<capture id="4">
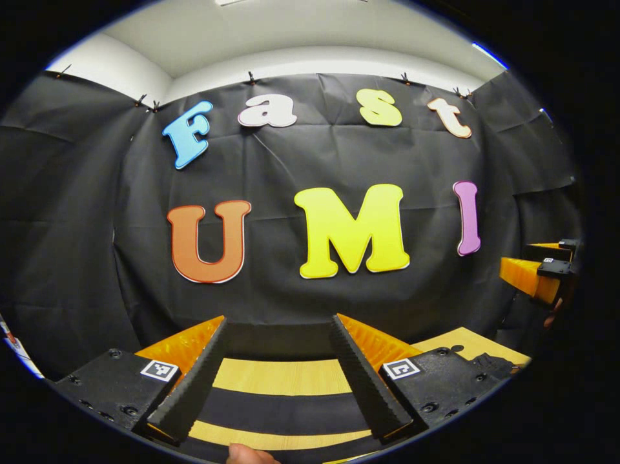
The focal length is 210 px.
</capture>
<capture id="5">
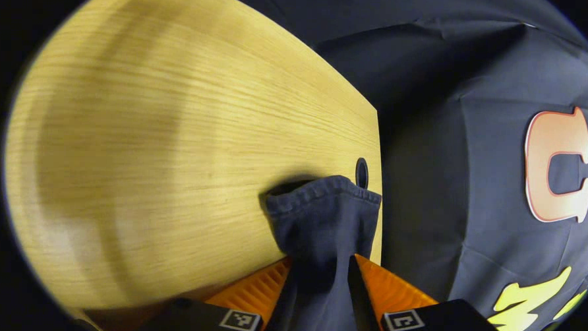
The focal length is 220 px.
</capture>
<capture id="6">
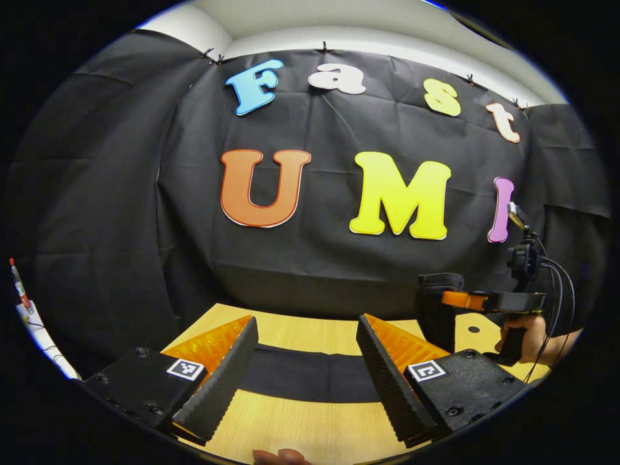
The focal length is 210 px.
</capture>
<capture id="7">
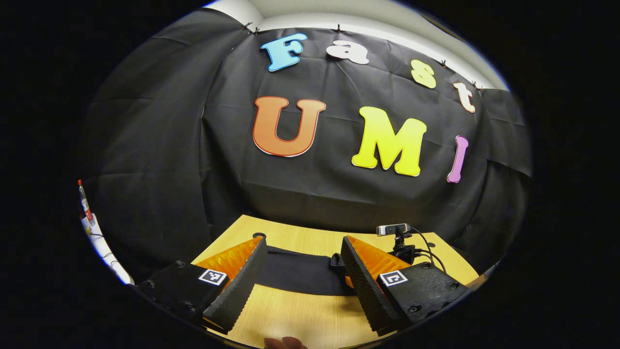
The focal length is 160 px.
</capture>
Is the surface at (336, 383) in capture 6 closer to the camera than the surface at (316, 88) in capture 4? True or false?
True.
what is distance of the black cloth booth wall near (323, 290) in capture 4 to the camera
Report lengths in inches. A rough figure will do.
22 inches.
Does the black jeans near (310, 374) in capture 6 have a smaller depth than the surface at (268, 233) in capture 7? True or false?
True.
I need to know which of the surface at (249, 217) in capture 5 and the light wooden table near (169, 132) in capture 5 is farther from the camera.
The surface at (249, 217) in capture 5.
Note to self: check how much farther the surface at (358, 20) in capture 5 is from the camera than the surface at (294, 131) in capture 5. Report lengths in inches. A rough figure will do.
8 inches.
